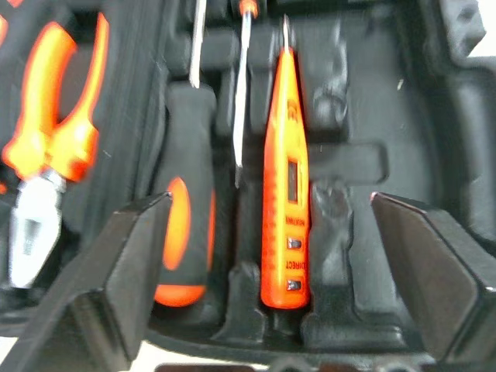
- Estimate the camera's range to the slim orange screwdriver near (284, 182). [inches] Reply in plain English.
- The camera is separated from the slim orange screwdriver near (284, 182) by 4.9 inches.
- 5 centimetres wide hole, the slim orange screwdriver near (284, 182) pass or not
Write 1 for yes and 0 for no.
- 1
